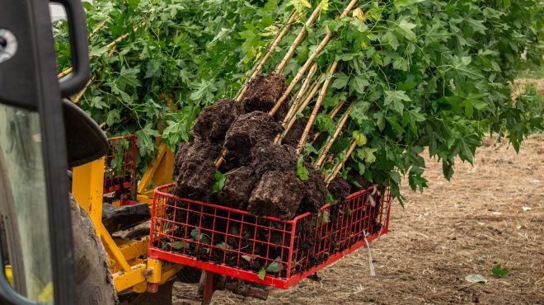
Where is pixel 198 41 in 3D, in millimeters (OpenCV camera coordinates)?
(-441, -662, 4629)

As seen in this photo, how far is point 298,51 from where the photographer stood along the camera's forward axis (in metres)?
3.47

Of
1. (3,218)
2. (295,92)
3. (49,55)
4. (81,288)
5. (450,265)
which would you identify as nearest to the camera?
(49,55)

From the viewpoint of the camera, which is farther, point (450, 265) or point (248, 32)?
point (450, 265)

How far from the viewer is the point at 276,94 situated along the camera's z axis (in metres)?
3.24

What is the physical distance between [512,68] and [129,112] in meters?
2.46

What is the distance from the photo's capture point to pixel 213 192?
305cm

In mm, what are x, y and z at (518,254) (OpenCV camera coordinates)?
(1925, 794, 6043)

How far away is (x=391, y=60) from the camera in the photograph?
354 cm

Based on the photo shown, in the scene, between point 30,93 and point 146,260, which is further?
point 146,260

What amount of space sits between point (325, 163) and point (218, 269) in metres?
0.70

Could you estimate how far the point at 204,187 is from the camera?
302cm

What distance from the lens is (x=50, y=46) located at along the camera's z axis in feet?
3.78

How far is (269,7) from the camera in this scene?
3.78m

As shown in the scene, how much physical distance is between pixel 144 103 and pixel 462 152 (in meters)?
1.76

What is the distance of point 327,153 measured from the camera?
3430 millimetres

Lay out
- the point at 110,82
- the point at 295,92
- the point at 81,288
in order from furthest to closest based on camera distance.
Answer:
the point at 110,82, the point at 295,92, the point at 81,288

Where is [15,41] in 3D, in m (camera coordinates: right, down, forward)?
(-0.40, -0.17, 1.22)

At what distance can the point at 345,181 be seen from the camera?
341cm

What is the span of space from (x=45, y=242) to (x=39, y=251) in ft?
0.18

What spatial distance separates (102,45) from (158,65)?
1.17 ft

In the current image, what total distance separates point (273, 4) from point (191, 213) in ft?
3.93
